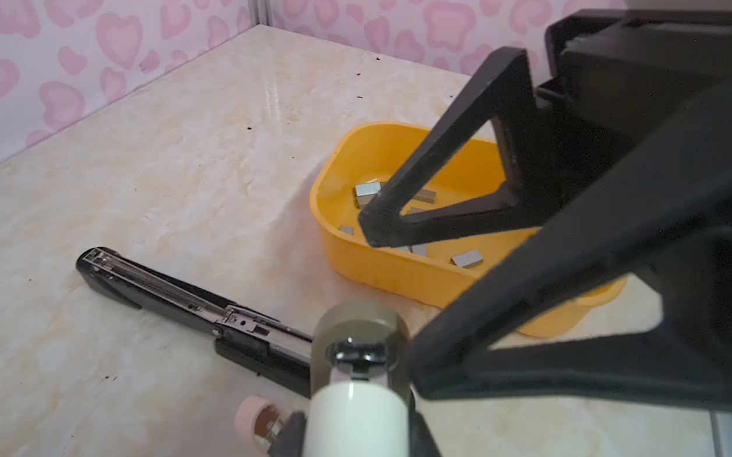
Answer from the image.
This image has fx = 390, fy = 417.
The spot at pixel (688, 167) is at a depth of 7 cm.
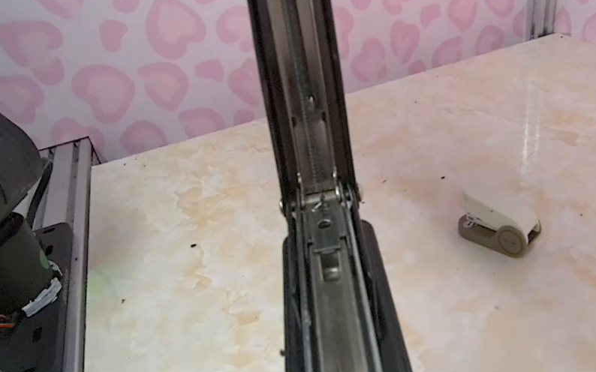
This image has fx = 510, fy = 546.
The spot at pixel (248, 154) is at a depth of 60 cm.
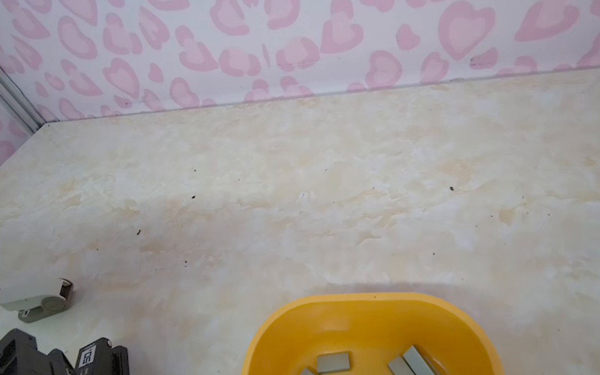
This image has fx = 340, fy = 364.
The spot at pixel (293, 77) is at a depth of 60 cm.
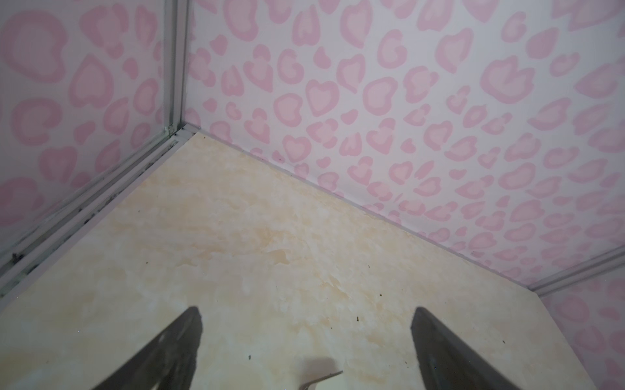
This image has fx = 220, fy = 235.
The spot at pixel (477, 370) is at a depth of 6 cm.
